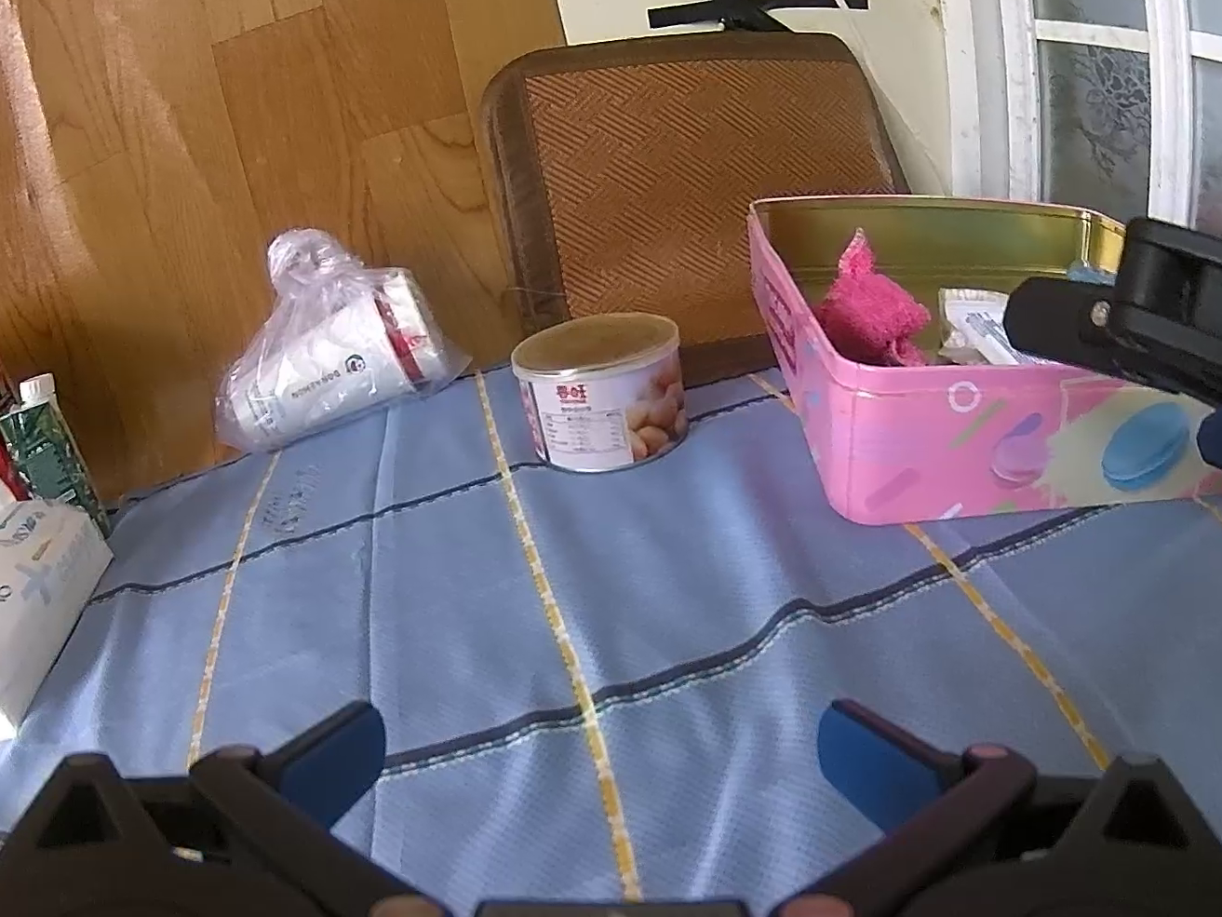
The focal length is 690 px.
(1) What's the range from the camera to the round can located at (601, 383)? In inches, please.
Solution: Depth: 12.3 in.
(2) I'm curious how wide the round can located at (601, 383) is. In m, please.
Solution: 0.077 m
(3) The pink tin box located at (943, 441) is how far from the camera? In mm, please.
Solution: The camera is 243 mm from the pink tin box located at (943, 441).
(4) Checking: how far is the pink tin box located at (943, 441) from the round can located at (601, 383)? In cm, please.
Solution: My estimate is 15.2 cm.
